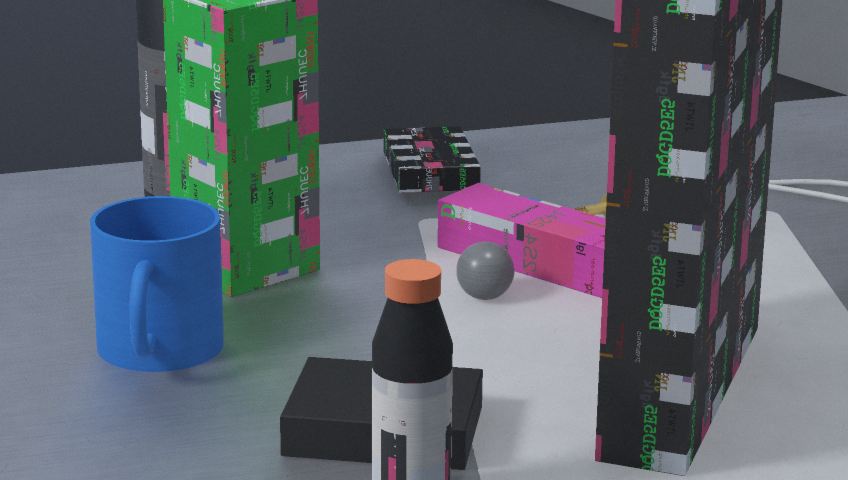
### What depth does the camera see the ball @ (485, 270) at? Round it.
Approximately 1.4 meters.

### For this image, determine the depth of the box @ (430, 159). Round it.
Approximately 1.6 meters.

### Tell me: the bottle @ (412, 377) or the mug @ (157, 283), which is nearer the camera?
The bottle.

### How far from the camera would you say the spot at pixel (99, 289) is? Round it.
Approximately 1.3 meters.

